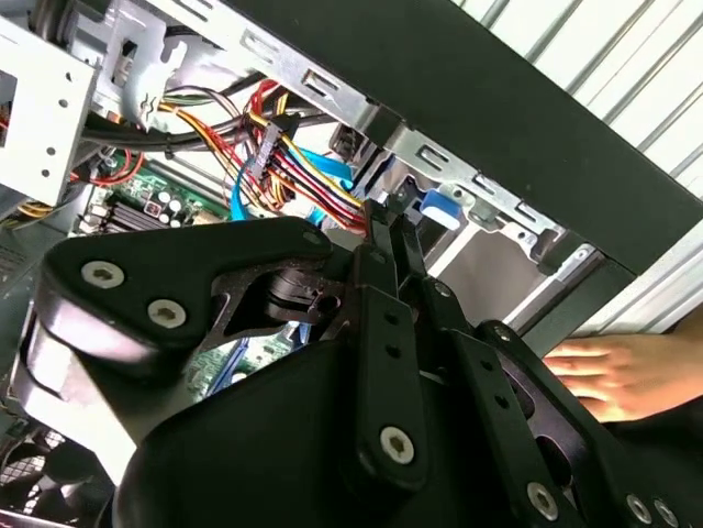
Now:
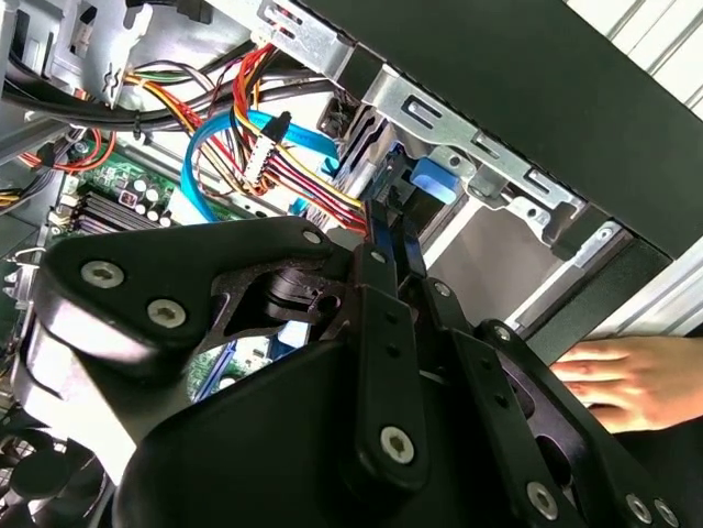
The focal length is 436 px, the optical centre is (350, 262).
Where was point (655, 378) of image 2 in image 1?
[633, 374]
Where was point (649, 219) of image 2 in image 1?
[617, 243]
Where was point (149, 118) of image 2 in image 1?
[179, 140]
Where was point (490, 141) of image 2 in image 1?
[488, 181]
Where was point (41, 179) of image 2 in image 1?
[72, 192]
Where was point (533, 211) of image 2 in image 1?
[522, 234]
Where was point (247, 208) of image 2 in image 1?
[261, 216]
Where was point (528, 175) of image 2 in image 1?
[518, 207]
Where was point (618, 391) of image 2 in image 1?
[600, 385]
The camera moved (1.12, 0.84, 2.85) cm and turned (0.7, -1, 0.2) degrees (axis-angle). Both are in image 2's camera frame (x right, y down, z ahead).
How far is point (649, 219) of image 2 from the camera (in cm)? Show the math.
Match in image 1: (617, 243)
Lens distortion: small
Corrected for the turn = (617, 243) rotated by (-0.7, 1, -0.2) degrees = (627, 247)
Shift in y = 247 − 219 = 28 px
Pixels from centre = 247 − 262 = -15 px
Depth = (focal length × move down − pixels from centre × move ahead) / shift = (436 × 0.84 − (-15) × 2.85) / 28 = (366.24 − (-42.75)) / 28 = 408.99 / 28 = 14.6 cm
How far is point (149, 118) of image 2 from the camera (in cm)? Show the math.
Match in image 1: (179, 140)
Lens distortion: small
Corrected for the turn = (179, 140) rotated by (-0.7, 1, -0.2) degrees = (188, 147)
Shift in x = 188 − 149 = 39 px
Pixels from centre = 188 − 350 = -162 px
Depth = (focal length × move right − pixels from centre × move ahead) / shift = (436 × 1.12 − (-162) × 2.85) / 39 = (488.32 − (-461.7)) / 39 = 950.02 / 39 = 24.4 cm
